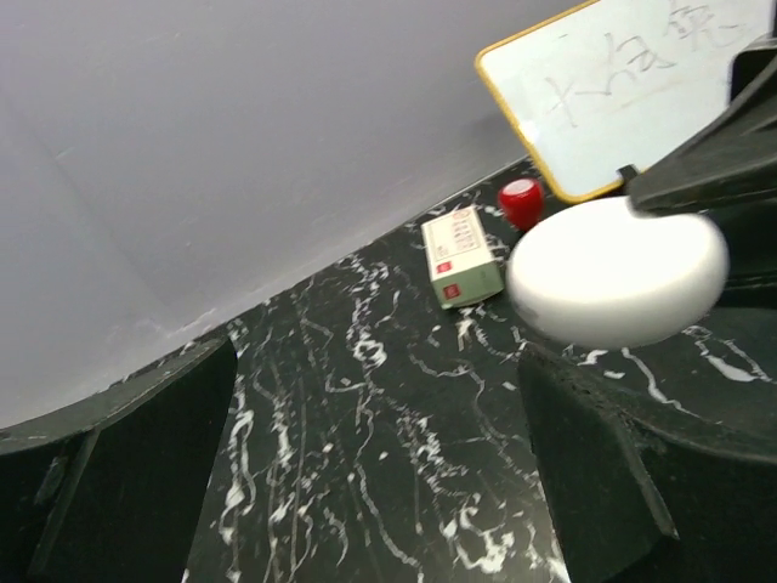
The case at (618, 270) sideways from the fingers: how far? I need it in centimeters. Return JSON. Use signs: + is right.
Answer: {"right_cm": 5.6}
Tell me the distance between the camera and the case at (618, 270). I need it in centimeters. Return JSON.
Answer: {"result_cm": 10.6}
